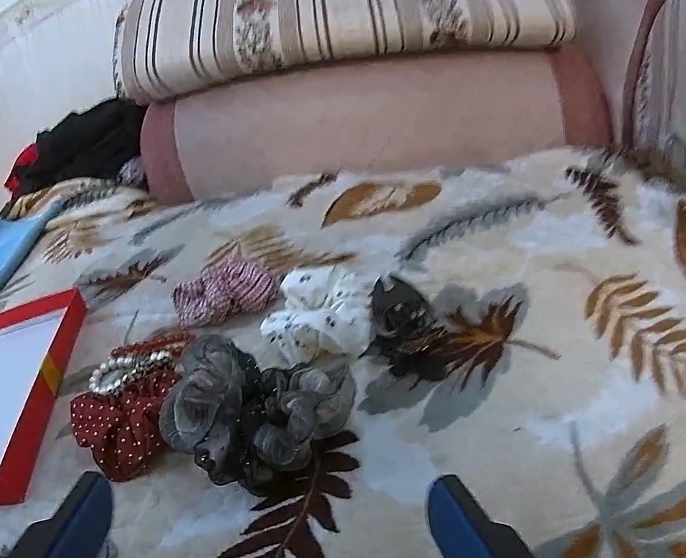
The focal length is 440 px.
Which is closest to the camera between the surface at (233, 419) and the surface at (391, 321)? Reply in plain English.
The surface at (233, 419) is closer.
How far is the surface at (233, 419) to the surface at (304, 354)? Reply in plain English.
I'd say 9.8 centimetres.
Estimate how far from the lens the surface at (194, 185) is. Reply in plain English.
Looks like 71.3 centimetres.
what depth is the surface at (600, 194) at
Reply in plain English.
It's 47.5 centimetres away.
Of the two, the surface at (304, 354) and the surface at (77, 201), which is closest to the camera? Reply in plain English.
Pretty sure it's the surface at (304, 354).
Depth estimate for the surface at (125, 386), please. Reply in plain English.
Maybe 27.2 centimetres.
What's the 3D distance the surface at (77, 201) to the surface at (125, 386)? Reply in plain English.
Straight line: 60.8 centimetres.
